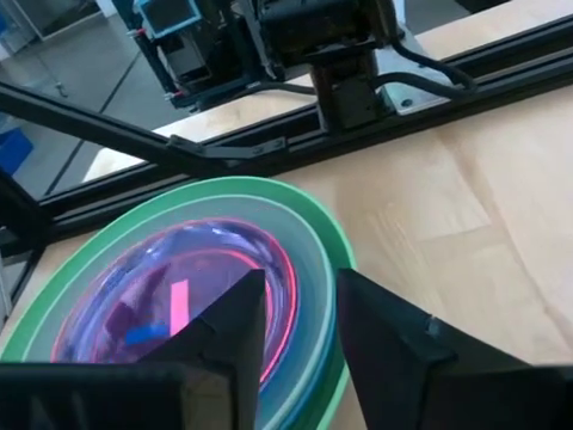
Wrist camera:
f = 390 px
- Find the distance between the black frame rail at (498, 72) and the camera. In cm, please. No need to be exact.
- 33 centimeters
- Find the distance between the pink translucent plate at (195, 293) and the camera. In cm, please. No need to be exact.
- 25 centimeters
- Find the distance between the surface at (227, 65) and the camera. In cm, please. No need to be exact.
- 247 centimeters
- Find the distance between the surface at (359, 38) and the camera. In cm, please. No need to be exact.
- 28 centimeters
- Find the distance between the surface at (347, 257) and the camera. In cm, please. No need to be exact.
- 21 centimeters
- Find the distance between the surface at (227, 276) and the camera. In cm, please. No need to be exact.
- 25 centimeters
